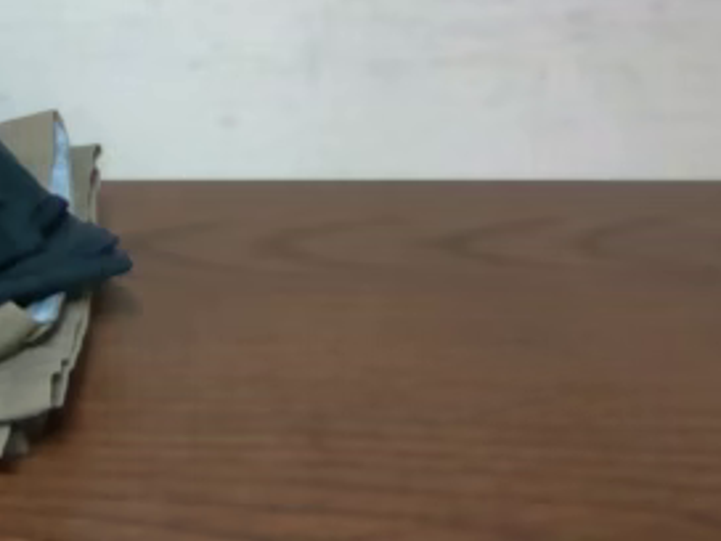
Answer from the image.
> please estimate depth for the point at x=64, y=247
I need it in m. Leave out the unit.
0.405
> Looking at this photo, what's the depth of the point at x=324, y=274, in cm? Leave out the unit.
50.8
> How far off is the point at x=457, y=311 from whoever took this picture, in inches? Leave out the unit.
19.1
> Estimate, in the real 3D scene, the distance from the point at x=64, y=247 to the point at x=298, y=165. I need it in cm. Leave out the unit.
24.5
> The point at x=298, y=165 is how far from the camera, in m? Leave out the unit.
0.621
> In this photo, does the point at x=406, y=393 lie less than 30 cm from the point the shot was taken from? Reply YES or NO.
NO
